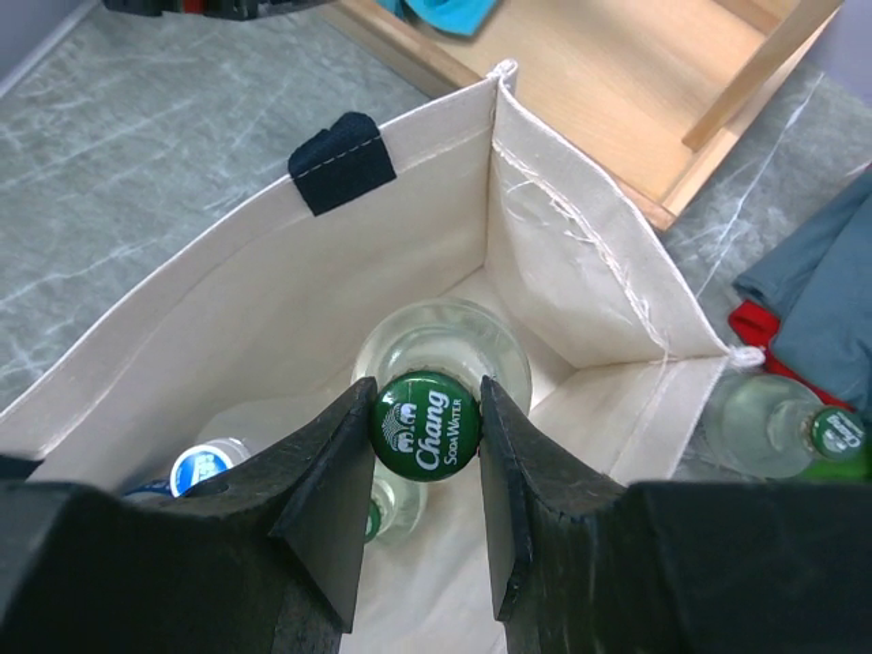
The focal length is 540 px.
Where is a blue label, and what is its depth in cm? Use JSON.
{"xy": [198, 466], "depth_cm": 23.4}
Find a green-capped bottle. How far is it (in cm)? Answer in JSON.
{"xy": [465, 339], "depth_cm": 16.7}
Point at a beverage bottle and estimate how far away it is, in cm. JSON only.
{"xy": [767, 428], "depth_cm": 30.2}
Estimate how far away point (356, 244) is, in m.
0.273
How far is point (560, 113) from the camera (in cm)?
46.0
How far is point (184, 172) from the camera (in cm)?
47.2
